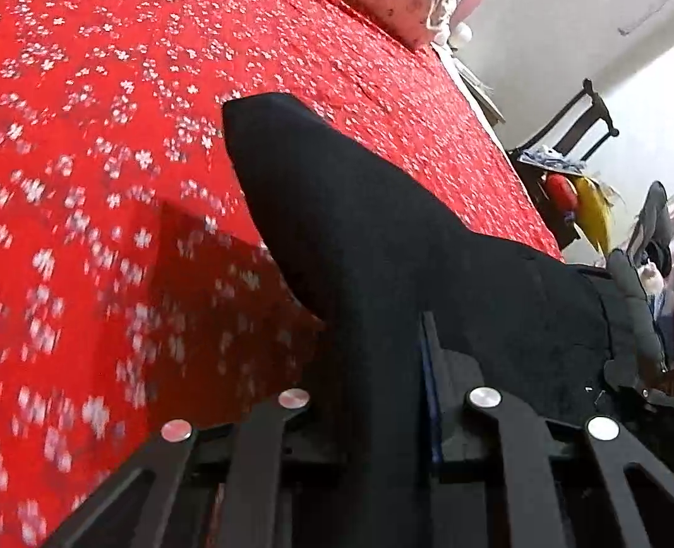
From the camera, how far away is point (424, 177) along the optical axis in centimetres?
47.8

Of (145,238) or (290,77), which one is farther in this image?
(290,77)

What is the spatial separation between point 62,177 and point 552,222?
1.75 metres

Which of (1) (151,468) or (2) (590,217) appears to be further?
(2) (590,217)

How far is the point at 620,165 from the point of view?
5.786ft

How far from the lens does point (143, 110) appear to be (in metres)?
0.22

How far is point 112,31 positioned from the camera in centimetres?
22.5

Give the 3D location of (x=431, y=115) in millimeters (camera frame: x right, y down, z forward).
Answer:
(180, -309, 697)

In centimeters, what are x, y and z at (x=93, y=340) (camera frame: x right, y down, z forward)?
(-10.3, 3.0, 13.8)

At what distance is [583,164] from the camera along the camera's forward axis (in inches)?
60.81

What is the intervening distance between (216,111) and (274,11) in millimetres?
327

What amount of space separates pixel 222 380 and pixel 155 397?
1.38 inches

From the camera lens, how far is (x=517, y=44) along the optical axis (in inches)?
64.20

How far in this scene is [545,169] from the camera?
149.0cm

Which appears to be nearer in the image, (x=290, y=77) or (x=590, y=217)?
(x=290, y=77)

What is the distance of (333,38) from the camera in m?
0.57

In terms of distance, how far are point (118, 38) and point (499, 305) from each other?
0.33 m
